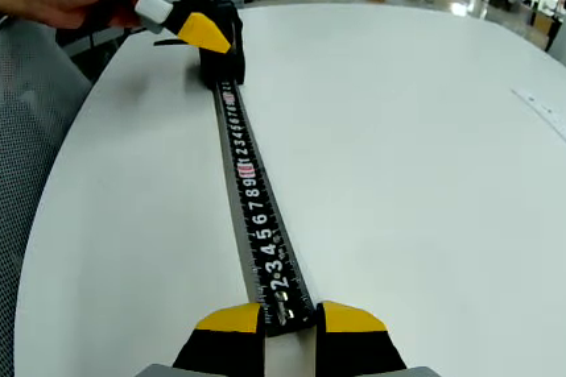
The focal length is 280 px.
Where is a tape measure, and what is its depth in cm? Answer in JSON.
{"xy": [272, 273], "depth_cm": 13.0}
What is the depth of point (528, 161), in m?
0.187
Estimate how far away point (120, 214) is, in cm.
15.9
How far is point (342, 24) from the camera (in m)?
0.471
